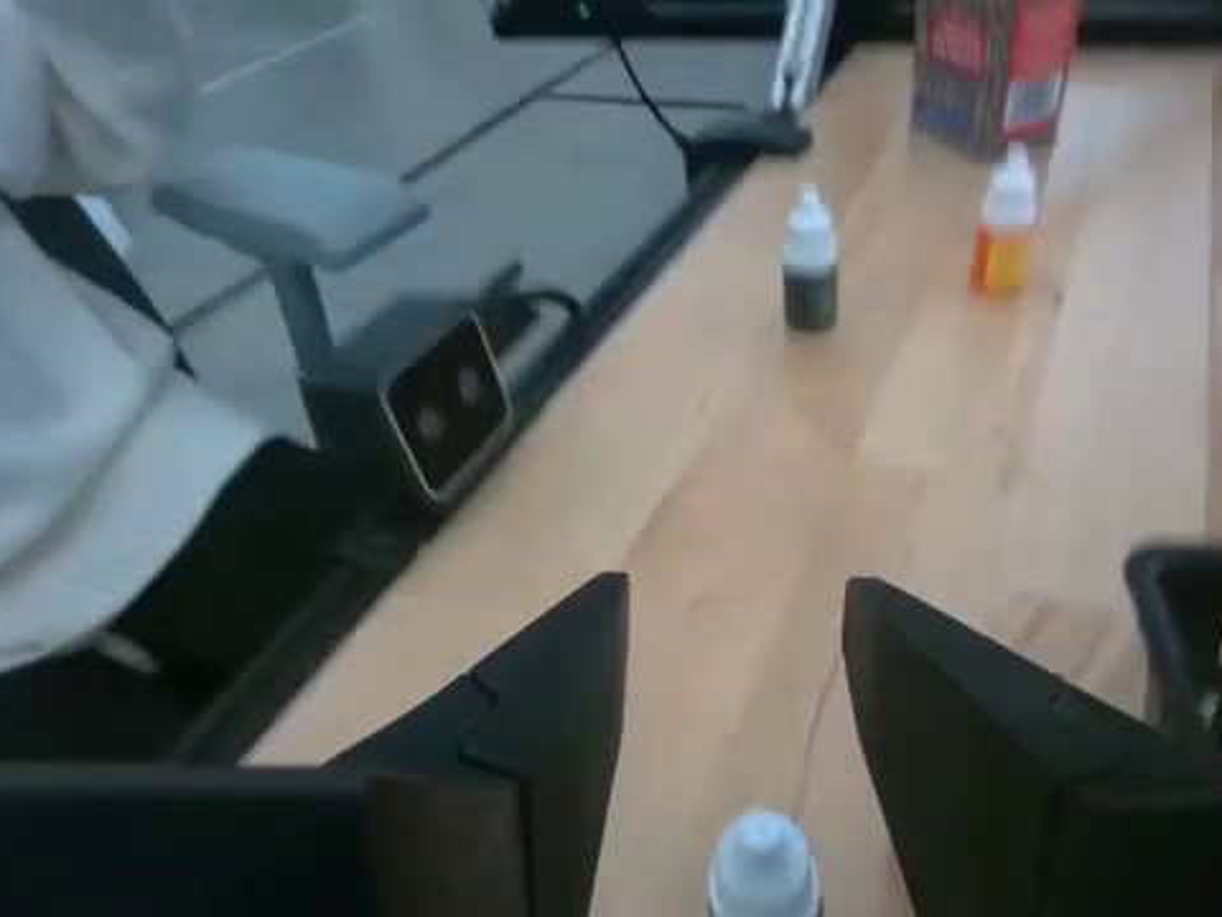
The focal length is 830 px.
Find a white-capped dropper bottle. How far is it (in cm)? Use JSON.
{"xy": [762, 862], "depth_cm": 11.9}
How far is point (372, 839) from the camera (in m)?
0.037
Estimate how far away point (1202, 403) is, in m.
0.242
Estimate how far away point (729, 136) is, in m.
0.410
